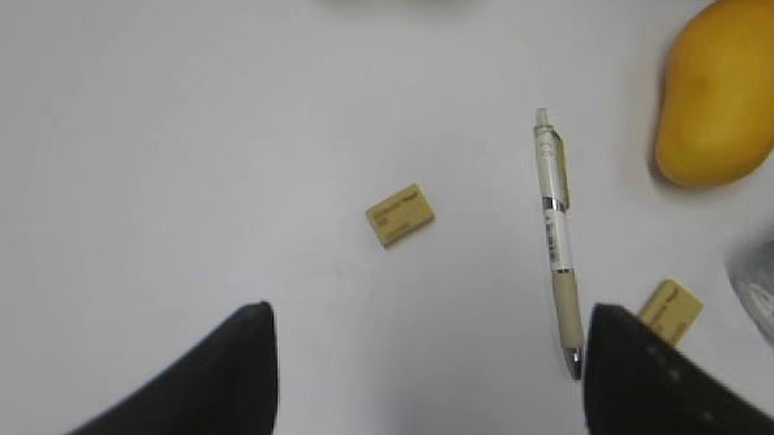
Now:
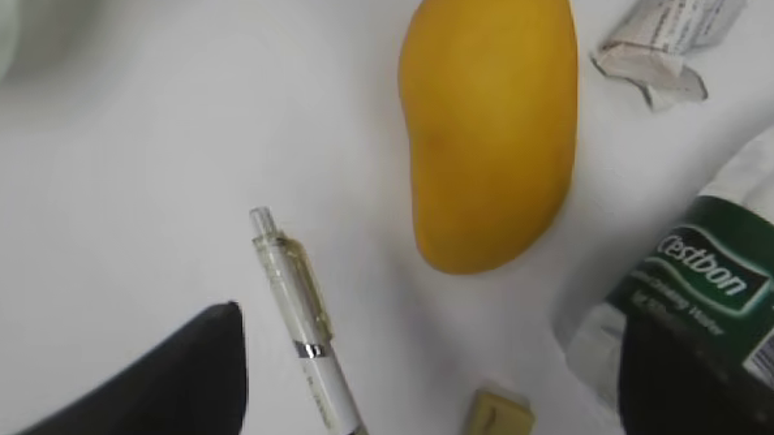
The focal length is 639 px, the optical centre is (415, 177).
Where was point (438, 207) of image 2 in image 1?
[690, 124]
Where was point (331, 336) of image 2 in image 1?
[568, 205]
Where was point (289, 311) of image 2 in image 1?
[548, 177]
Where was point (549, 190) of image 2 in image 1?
[770, 133]
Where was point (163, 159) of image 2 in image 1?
[489, 61]
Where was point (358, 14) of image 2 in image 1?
[640, 19]
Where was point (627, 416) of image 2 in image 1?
on the gripper
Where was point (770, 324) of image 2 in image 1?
out of view
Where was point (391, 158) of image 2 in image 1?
[638, 110]
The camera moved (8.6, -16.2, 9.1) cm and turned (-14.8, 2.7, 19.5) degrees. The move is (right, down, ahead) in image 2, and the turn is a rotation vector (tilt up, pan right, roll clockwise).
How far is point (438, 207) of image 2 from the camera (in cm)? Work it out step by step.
In image 1: (690, 124)
Lens distortion: small
Corrected for the turn = (690, 124) rotated by (14.8, -2.7, -19.5) degrees = (611, -136)
Shift in y = -136 - 207 = -343 px
Pixels from centre = -136 - 177 = -313 px
Depth = (focal length * move down - pixels from centre * move ahead) / shift = (639 * (-16.2) - (-313) * 9.1) / (-343) = (-10351.8 - (-2848.3)) / (-343) = -7503.5 / (-343) = 21.9 cm
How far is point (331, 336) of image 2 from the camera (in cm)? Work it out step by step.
In image 1: (568, 205)
Lens distortion: small
Corrected for the turn = (568, 205) rotated by (14.8, -2.7, -19.5) degrees = (513, -8)
Shift in y = -8 - 336 = -344 px
Pixels from centre = -8 - 177 = -185 px
Depth = (focal length * move down - pixels from centre * move ahead) / shift = (639 * (-16.2) - (-185) * 9.1) / (-344) = (-10351.8 - (-1683.5)) / (-344) = -8668.3 / (-344) = 25.2 cm
